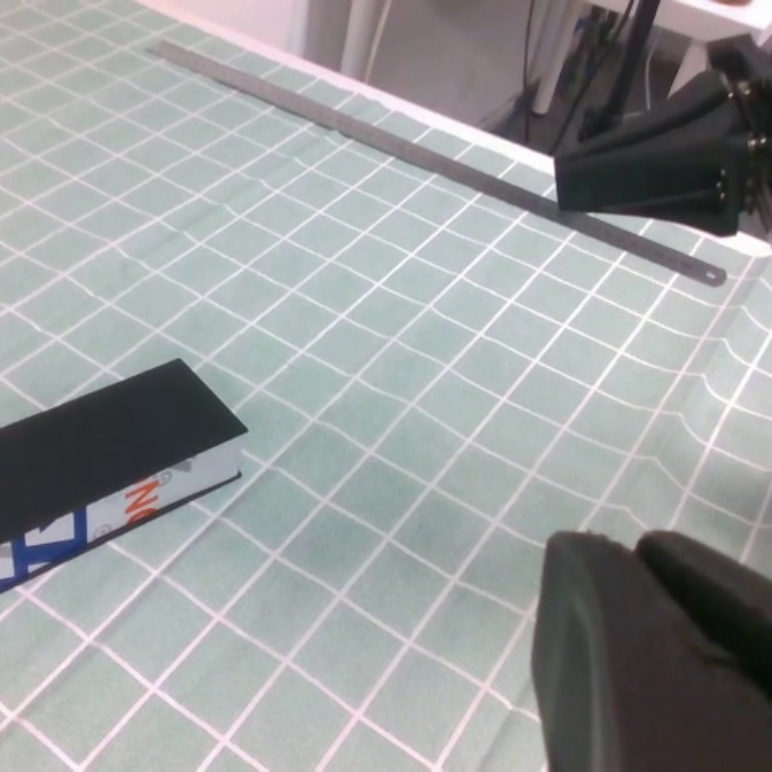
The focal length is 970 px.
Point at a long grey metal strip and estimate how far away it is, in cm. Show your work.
Pixel: (385, 135)
Edges: (153, 45), (724, 282)
Size in the image = √((724 - 153)² + (282 - 45)²) = 618 px
True size ≈ 52.2 cm
Depth = focal length · true size / size in the image = 970 · 52.2 / 618 = 81.9 cm
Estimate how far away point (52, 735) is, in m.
0.412
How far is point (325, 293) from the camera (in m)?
0.653
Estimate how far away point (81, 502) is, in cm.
45.8
